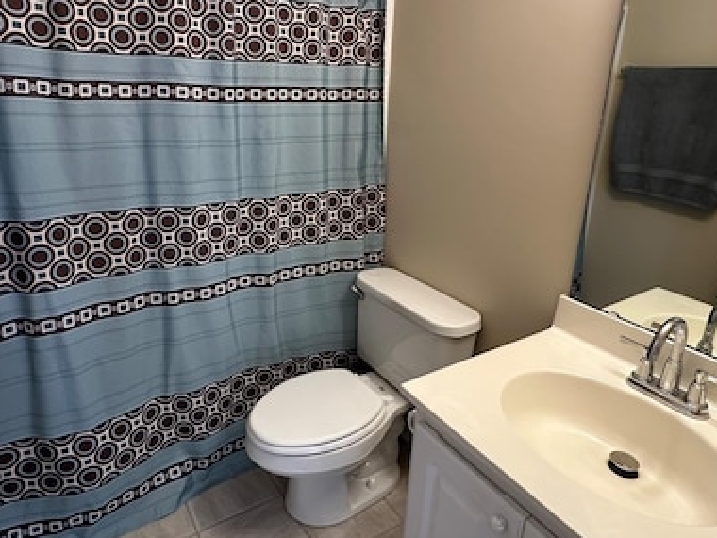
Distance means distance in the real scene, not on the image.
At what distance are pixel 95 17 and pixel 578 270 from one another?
147 centimetres

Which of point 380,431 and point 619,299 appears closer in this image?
point 619,299

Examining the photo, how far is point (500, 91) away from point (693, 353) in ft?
2.72

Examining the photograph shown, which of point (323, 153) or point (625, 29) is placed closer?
point (625, 29)

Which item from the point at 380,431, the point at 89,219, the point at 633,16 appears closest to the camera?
the point at 633,16

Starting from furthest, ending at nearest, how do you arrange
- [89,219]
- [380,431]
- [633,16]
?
[380,431], [89,219], [633,16]

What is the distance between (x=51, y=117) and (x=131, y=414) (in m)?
0.96

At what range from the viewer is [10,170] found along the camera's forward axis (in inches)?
47.1

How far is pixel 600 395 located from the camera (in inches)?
47.5

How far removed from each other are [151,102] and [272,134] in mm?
410

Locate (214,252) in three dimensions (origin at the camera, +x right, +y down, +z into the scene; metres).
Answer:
(-0.49, -0.07, 1.62)

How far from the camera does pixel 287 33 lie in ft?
5.10

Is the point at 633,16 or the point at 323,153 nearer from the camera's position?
the point at 633,16

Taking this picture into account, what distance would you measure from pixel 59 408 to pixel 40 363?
6.3 inches

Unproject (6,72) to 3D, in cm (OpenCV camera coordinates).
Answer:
(-88, -49, 113)

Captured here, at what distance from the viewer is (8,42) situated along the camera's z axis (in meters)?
1.12

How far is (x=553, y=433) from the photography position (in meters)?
1.22

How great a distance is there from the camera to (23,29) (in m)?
1.13

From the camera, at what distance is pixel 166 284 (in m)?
1.56

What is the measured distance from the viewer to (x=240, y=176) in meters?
1.60

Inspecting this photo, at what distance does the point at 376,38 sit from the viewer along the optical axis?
1.74 meters

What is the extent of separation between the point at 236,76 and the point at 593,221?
1.13 m

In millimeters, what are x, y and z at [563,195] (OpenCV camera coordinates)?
(555, -210, 1349)
